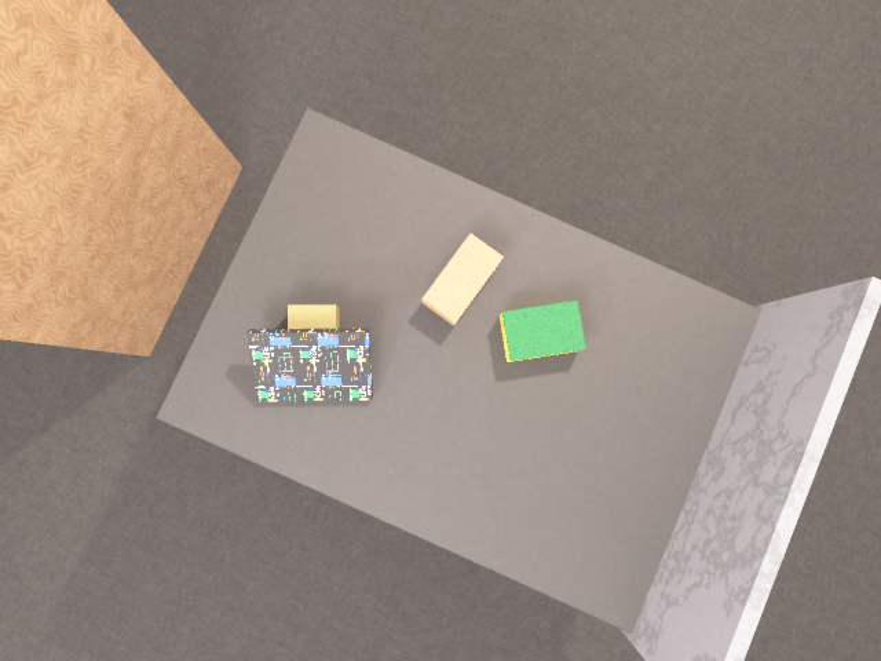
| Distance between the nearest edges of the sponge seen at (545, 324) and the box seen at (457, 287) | 47mm |
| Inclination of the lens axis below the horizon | 85 degrees |
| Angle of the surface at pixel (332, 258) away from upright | 90 degrees |
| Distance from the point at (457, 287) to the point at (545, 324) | 141mm |
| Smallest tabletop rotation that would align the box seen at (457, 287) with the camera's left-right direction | 54 degrees |
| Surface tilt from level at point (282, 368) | 33 degrees |
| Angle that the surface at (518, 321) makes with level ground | 0 degrees |
